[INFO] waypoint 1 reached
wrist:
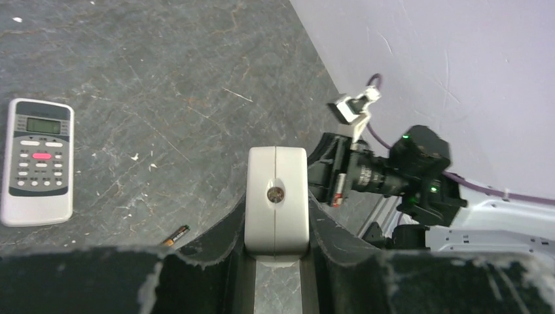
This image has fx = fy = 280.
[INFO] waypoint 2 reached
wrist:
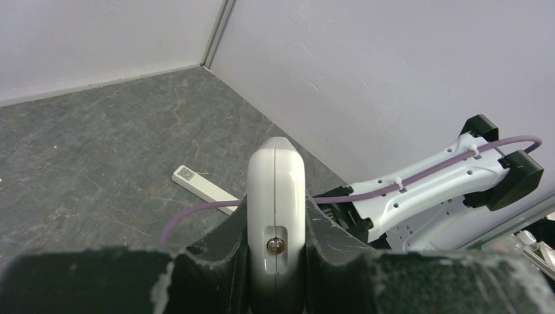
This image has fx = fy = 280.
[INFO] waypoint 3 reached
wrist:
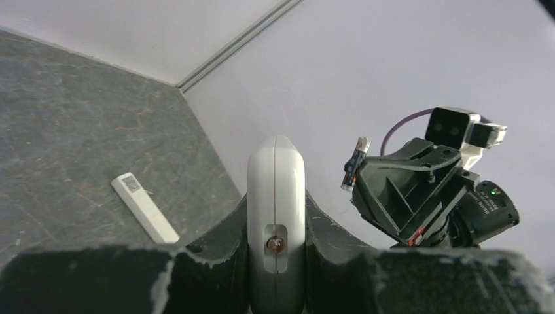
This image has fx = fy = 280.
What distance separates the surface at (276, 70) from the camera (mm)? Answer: approximately 872 millimetres
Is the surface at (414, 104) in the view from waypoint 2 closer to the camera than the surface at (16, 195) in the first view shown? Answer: no
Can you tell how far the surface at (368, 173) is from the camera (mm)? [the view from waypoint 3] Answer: approximately 218 millimetres
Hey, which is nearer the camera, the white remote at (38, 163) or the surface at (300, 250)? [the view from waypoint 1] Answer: the surface at (300, 250)
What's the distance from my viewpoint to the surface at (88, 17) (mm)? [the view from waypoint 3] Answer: approximately 550 millimetres
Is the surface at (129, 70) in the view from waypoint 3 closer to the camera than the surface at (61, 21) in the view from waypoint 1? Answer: no
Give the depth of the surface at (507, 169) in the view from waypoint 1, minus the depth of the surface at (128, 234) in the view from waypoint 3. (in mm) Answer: 235 millimetres
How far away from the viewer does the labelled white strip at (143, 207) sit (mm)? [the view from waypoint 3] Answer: approximately 478 millimetres
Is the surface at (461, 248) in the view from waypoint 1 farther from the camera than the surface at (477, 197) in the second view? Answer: yes
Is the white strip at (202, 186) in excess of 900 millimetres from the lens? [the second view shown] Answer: no
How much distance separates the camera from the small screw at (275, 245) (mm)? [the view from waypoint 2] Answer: approximately 82 millimetres
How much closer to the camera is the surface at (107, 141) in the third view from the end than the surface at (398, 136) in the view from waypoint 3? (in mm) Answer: 436 millimetres
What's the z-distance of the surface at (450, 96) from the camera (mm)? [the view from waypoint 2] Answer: approximately 707 millimetres
